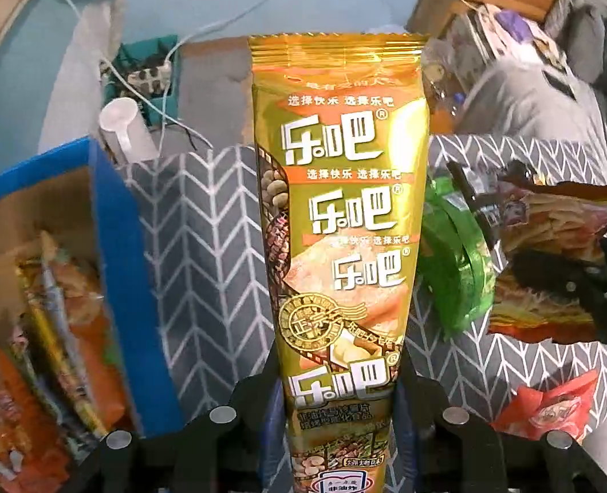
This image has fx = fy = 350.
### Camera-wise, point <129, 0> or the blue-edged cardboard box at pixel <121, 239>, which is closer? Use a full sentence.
Point <129, 0> and the blue-edged cardboard box at pixel <121, 239> differ in depth, and the closer of them is the blue-edged cardboard box at pixel <121, 239>.

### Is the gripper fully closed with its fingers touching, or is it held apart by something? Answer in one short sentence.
Its fingers are held apart by a packet between them.

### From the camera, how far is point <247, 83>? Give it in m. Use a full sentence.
Measured from the camera, point <247, 83> is 1.212 m away.

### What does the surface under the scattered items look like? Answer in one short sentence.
It is a grey cloth with a white herringbone-like pattern.

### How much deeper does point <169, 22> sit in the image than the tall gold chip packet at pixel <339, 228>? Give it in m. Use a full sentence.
In this image, point <169, 22> is behind the tall gold chip packet at pixel <339, 228> by roughly 0.957 m.

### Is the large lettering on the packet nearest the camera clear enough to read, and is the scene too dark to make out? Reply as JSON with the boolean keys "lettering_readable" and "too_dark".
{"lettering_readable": true, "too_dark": false}

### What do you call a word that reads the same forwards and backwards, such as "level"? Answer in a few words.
A palindrome

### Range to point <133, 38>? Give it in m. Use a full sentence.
Along the camera's viewing axis, point <133, 38> is 1.052 m out.

